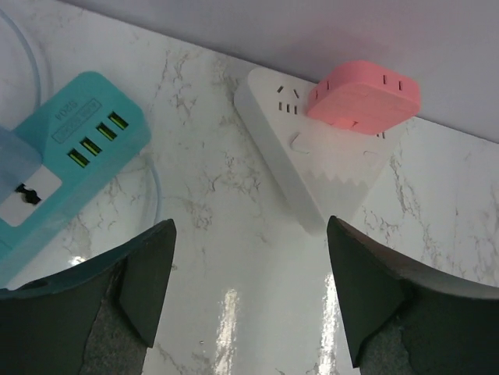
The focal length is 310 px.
Q: Looking at the pink USB plug block, how wide is it?
A) 7.2 inches B) 11.8 inches C) 4.4 inches D) 2.7 inches
A: D
